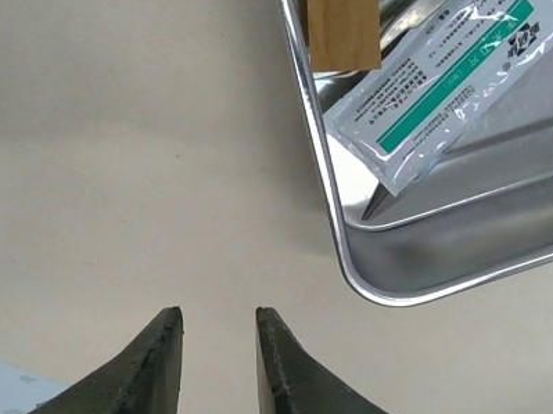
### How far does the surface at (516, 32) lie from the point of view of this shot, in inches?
about 8.1 inches

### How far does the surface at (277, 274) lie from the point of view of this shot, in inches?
about 9.7 inches

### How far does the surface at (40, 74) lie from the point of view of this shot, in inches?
about 7.3 inches

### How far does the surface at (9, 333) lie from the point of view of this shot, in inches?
about 9.3 inches

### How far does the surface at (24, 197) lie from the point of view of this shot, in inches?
about 8.1 inches

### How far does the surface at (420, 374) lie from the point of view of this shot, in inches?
about 11.8 inches

